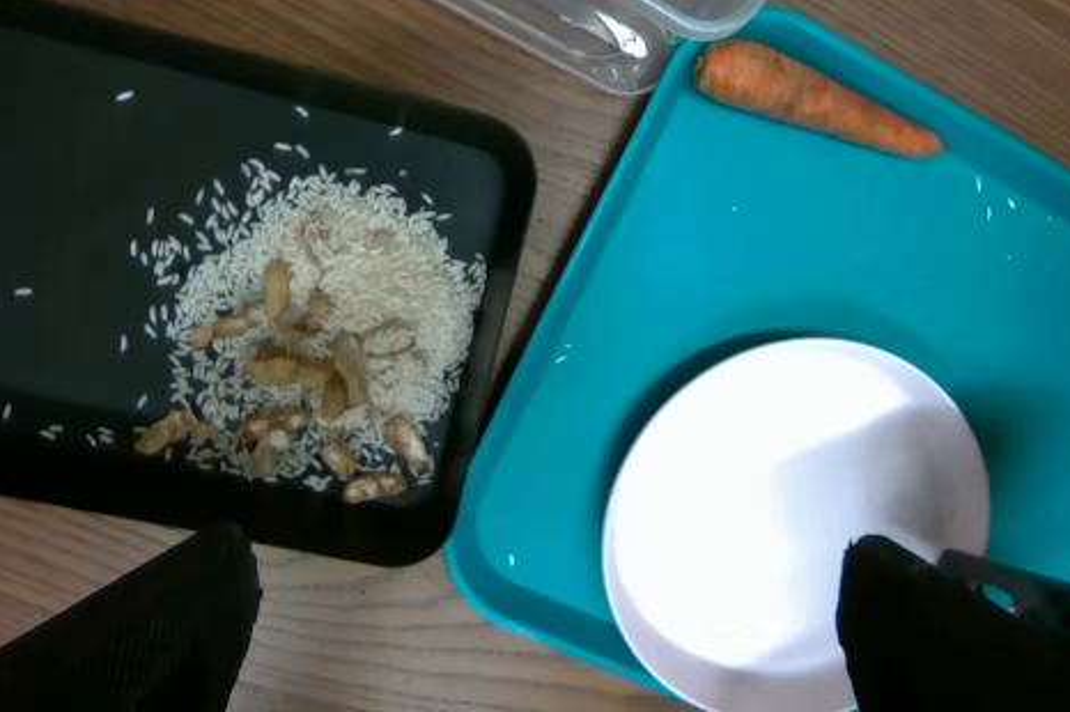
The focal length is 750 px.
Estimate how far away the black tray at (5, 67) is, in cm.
31.1
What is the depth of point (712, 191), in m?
0.338
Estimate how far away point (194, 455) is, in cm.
32.6
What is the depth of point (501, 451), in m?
0.342
